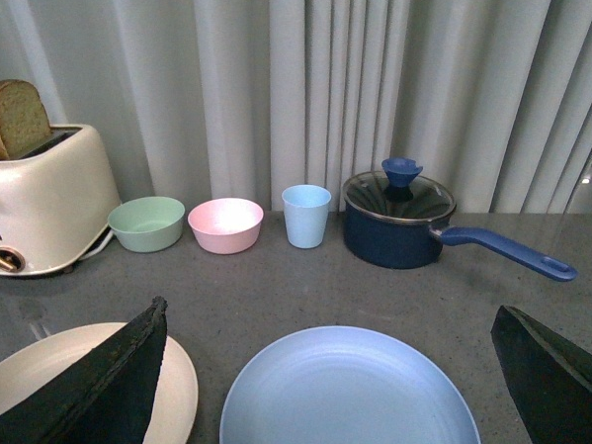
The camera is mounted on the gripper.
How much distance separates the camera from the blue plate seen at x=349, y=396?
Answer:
Approx. 384 millimetres
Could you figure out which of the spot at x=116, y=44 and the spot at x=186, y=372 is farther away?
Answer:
The spot at x=116, y=44
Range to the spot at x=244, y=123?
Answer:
Approx. 654 millimetres
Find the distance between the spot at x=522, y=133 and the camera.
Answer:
Approx. 656 millimetres
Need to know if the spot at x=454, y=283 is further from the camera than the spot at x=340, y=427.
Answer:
Yes
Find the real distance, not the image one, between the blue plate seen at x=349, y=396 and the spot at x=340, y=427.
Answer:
Approx. 35 millimetres
